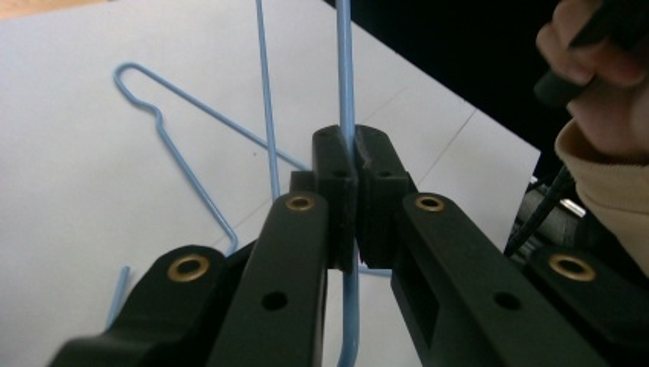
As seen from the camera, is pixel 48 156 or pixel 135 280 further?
pixel 48 156

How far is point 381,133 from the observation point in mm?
113

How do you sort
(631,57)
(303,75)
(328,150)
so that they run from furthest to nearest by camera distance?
(303,75)
(631,57)
(328,150)

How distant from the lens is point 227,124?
318 mm

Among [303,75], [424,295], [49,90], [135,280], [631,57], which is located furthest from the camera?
[303,75]

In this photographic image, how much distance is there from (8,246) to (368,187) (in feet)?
0.795

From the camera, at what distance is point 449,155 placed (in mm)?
395

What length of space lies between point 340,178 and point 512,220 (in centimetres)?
34.3

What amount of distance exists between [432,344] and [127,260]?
220 millimetres

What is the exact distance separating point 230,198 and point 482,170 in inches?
11.67

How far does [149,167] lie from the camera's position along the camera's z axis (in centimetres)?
26.7

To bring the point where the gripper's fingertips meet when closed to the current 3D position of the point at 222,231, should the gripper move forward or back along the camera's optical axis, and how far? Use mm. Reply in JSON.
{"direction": "forward", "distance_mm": 148}

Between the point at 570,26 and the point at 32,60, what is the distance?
405mm

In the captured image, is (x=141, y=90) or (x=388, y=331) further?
(x=141, y=90)

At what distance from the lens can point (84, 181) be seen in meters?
0.244

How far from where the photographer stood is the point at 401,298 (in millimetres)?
83

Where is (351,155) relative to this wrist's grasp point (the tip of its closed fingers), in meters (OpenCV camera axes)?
(0.004, -0.005, 0.001)

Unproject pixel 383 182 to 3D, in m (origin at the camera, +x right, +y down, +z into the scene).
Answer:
(0.015, 0.000, 0.086)

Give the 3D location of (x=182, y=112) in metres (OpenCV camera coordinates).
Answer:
(-0.133, -0.067, 0.310)

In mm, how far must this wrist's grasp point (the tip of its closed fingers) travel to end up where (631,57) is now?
166

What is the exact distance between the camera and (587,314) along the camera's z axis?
2.08 inches

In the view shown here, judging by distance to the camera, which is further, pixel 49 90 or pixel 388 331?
pixel 49 90

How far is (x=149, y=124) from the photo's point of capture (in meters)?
0.291

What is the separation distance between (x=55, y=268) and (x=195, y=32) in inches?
11.39

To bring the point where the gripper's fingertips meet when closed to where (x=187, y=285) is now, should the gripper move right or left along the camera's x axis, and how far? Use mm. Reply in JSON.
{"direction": "left", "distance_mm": 29}

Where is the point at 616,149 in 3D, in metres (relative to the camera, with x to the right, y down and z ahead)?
(0.176, -0.021, 0.199)

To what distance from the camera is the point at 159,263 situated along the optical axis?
0.063m
